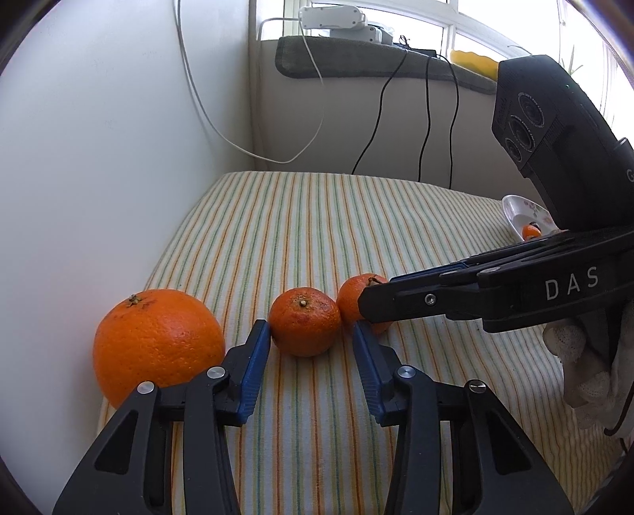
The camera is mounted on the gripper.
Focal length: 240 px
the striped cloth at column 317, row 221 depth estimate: 21.5 cm
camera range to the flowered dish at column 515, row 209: 22.1 cm
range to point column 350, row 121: 36.0 cm
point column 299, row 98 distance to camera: 34.4 cm
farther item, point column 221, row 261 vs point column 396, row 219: point column 396, row 219
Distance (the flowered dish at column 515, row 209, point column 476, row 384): 27.7 cm
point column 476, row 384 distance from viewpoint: 6.3 cm
